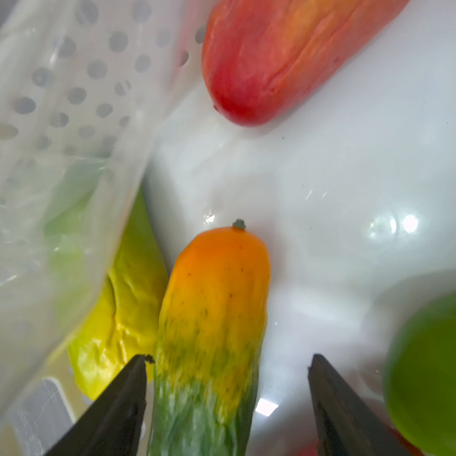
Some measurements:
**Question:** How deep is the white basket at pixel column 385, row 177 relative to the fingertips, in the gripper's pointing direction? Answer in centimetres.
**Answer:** Approximately 5.0 cm

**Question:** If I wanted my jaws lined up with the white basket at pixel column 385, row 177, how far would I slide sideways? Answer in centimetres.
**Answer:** Right: 7.0 cm

